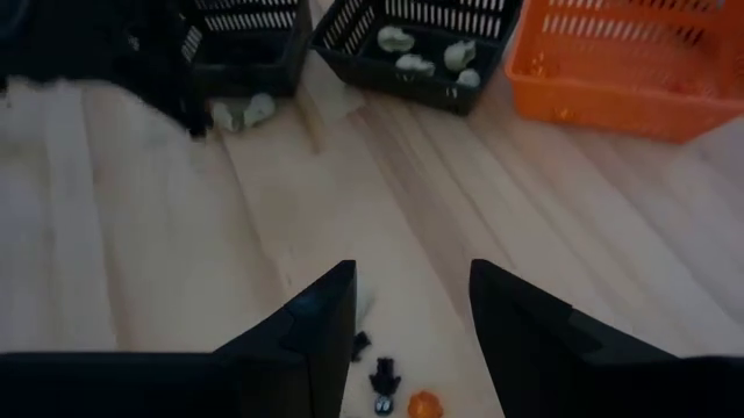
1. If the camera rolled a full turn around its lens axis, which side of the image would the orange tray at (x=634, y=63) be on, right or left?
right
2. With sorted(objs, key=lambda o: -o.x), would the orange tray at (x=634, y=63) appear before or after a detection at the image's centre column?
before
